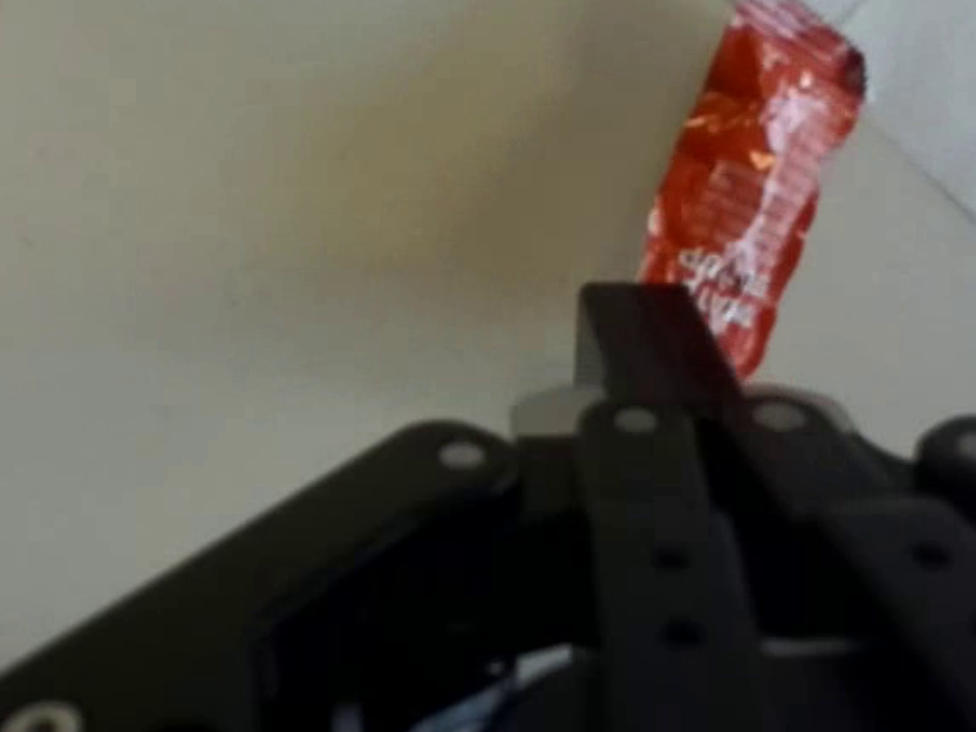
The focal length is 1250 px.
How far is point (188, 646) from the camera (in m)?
0.094
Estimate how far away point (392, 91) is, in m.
0.182
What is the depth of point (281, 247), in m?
0.187
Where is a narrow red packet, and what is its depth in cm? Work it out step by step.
Position in the image: (769, 126)
Opposite edges: (674, 146), (815, 203)
Size in pixels = sqrt((815 - 674)^2 + (203 - 146)^2) = 152 px
True size ≈ 2.2 cm
Depth = focal length * true size / size in pixels = 1250 * 2.2 / 152 = 18.1 cm
